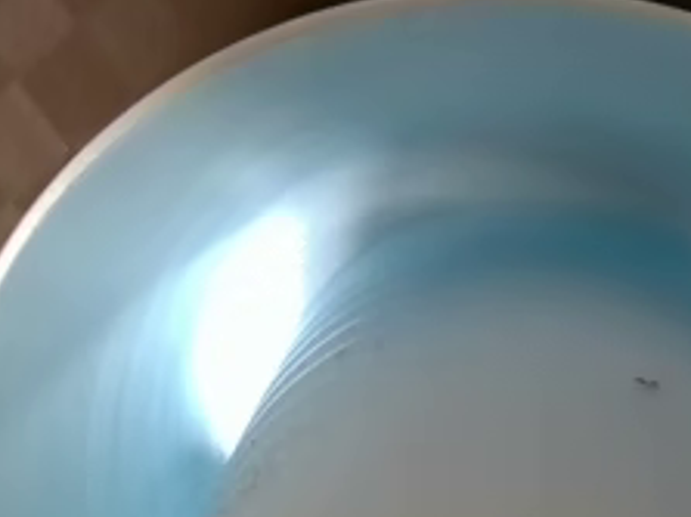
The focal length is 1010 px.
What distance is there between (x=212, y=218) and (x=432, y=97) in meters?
0.028

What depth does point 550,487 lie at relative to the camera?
0.213 ft

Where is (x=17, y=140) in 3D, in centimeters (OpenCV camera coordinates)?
(-4.7, -1.7, 15.3)

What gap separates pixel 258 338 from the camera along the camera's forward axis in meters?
0.121

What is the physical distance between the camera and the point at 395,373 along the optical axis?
0.083 meters

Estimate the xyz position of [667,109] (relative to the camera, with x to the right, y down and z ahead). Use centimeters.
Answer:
(3.0, -1.4, 9.2)

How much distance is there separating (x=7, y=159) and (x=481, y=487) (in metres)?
0.109

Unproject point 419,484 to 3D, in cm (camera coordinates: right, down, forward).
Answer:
(0.5, 1.5, 6.7)

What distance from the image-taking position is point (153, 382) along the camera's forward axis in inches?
4.75

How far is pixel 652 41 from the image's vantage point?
8.7cm

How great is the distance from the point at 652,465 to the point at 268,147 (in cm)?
5.2

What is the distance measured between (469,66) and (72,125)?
0.249 ft

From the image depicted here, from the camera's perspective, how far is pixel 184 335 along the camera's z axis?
12.0 centimetres

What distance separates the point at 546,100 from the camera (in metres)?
0.095

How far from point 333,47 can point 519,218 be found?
26 millimetres

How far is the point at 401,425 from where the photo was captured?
0.075 metres

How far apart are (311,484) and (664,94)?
0.158 ft

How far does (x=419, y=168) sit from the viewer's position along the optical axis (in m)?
0.103
